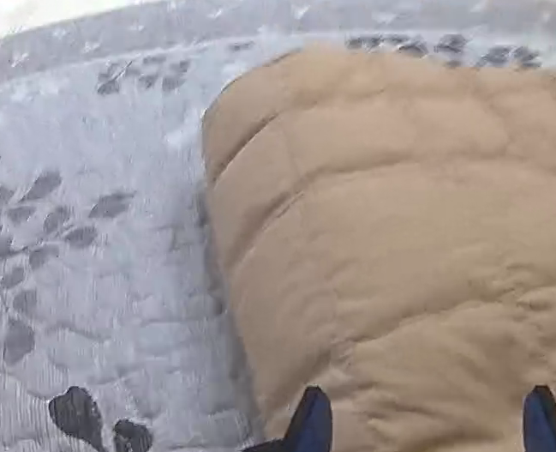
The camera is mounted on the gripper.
[request] Please identify which of pixel (421, 250) and pixel (355, 84) is nearest the camera.
[reply] pixel (421, 250)
[request] What's the distance from my viewpoint to the tan quilted jacket at (469, 258) (cm)?
[reply] 16 cm
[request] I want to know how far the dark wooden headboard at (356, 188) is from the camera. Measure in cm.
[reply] I can't find the dark wooden headboard in this picture.
